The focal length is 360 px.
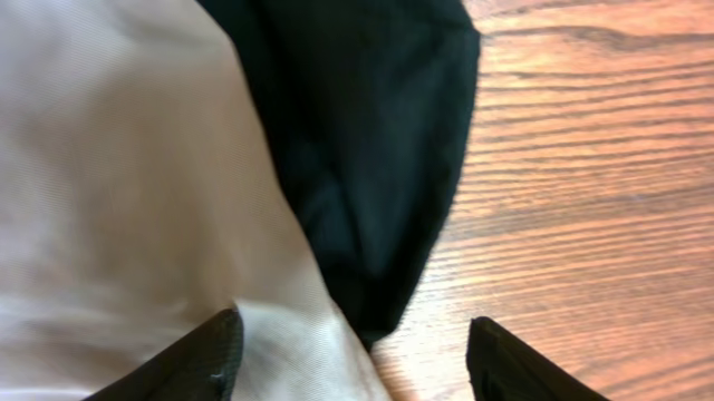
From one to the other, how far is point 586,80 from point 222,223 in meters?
0.142

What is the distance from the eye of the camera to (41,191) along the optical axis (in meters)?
0.124

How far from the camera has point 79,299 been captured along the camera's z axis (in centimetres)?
13.4

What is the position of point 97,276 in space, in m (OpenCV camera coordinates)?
(-0.096, 0.028, 0.132)

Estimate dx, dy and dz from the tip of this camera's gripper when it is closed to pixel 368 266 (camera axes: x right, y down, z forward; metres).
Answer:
(0.005, -0.007, 0.053)

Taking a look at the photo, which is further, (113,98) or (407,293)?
(407,293)

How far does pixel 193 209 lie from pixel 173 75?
0.046m

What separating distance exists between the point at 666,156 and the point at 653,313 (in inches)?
3.20

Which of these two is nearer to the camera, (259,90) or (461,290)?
(259,90)

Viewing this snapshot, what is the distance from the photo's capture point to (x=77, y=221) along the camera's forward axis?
12.7 centimetres

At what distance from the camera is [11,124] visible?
0.117 m

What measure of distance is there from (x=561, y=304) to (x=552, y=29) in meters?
0.119

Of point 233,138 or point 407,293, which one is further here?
point 407,293

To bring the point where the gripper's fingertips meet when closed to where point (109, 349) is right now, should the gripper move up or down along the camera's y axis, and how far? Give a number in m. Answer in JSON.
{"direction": "down", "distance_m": 0.025}

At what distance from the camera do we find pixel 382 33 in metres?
0.119

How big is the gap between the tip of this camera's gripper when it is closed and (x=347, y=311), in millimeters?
62

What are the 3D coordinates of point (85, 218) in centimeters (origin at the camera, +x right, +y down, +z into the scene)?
(-9.7, 0.6, 12.7)

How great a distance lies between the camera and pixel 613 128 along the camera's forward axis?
13.9 cm

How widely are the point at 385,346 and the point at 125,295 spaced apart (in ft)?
0.357

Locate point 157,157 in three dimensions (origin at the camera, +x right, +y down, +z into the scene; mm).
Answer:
(-69, -15, 123)

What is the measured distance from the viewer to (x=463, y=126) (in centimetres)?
13.2

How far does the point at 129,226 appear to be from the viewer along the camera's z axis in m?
0.129

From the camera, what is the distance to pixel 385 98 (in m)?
0.126

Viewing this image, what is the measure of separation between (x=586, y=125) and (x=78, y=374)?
0.226m

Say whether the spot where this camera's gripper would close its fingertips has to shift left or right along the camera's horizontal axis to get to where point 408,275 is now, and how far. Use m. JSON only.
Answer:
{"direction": "right", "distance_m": 0.022}
